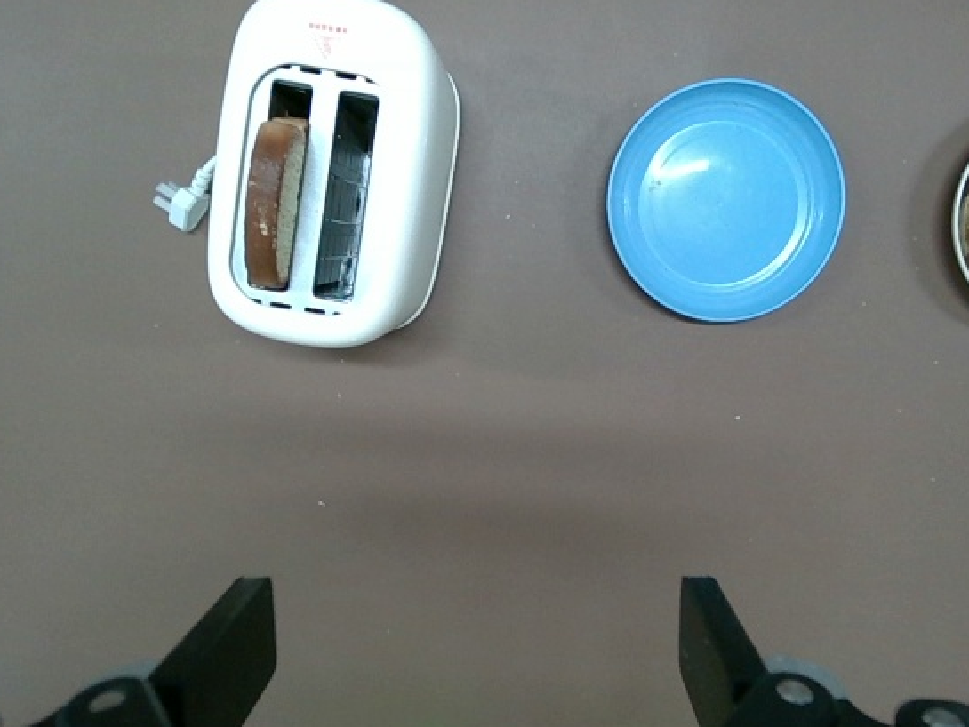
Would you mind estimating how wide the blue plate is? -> Measured across, the blue plate comes to 0.196 m.
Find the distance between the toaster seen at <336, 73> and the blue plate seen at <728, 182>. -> The distance separating the toaster seen at <336, 73> and the blue plate seen at <728, 182> is roughly 0.330 m.
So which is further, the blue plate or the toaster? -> Between the blue plate and the toaster, the more distant from the lens is the blue plate.
